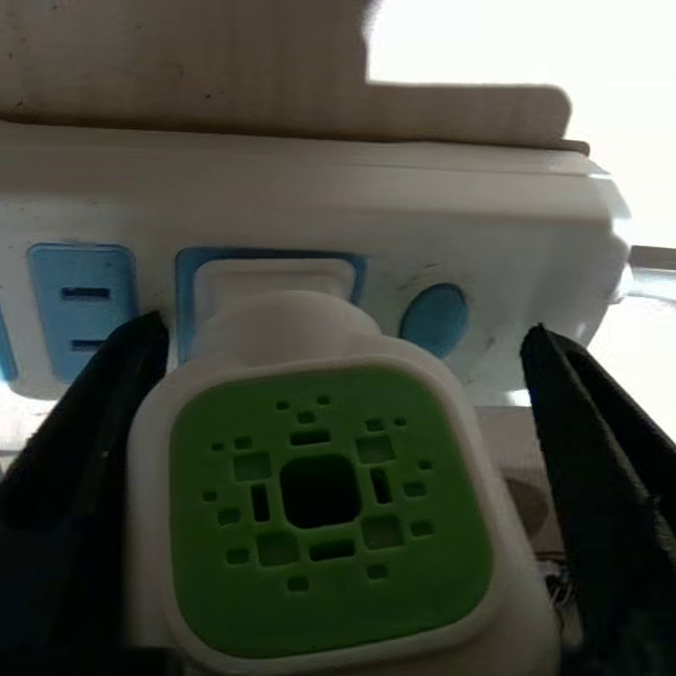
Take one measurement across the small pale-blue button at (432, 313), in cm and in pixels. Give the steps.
Real span ≈ 1.3 cm
Opposite edges: (411, 302), (466, 331)
Span in pixels = √((466 - 411)² + (331 - 302)²) = 62 px
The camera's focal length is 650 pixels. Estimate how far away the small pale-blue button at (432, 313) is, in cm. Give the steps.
Distance = focal length · real span / span in pixels = 650 · 1.3 / 62 = 13.6 cm
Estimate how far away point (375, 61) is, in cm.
11.8
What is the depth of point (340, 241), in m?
0.120
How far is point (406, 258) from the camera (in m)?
0.122
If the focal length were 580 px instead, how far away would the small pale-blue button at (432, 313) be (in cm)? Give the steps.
Distance = focal length · real span / span in pixels = 580 · 1.3 / 62 = 12.2 cm
